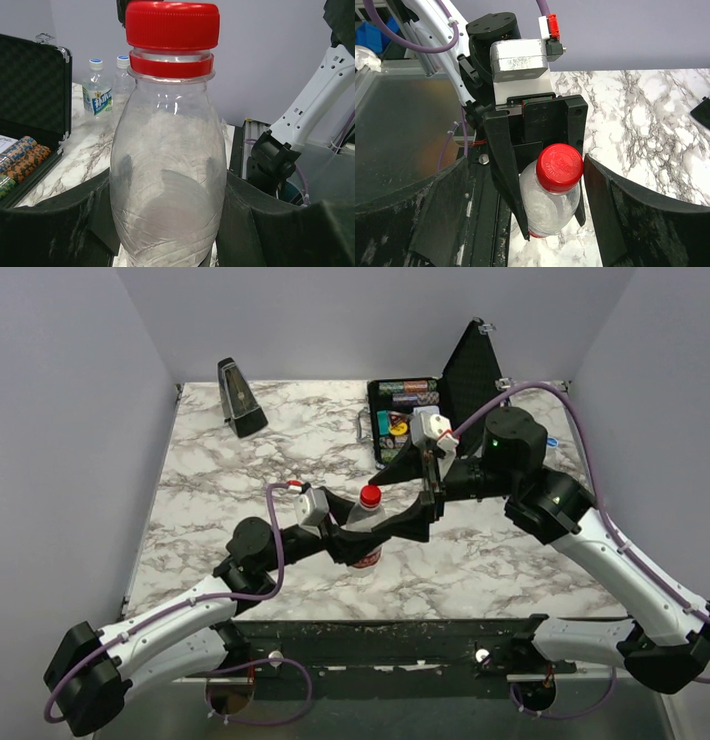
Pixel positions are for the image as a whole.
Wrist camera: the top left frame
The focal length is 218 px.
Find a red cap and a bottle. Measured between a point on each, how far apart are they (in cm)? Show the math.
Red cap: pixel (172, 25), depth ≈ 6.2 cm
Bottle: pixel (166, 167), depth ≈ 8.1 cm
Offset across the image ≈ 4.3 cm
Depth offset = 8.1 − 6.2 = 1.9 cm
Straight-line distance = √(offset across the image² + depth offset²) = √(4.3² + 1.9²) = 4.7 cm
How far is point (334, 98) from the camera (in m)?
0.379
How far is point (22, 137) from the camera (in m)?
0.505
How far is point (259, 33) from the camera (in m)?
0.620
